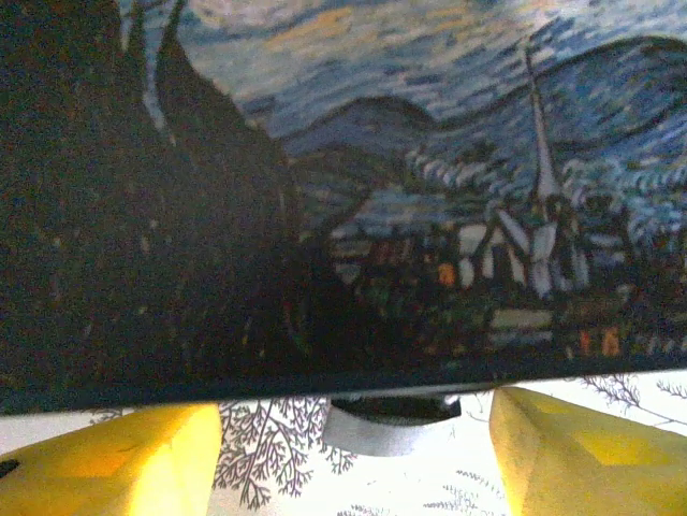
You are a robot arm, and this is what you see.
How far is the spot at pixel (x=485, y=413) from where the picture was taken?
roughly 12.7 cm
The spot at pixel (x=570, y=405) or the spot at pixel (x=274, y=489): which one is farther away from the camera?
the spot at pixel (x=274, y=489)
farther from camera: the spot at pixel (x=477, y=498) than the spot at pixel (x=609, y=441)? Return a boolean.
true
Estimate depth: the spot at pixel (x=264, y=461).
roughly 12.1 cm
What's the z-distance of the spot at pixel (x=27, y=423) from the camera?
roughly 11.9 cm
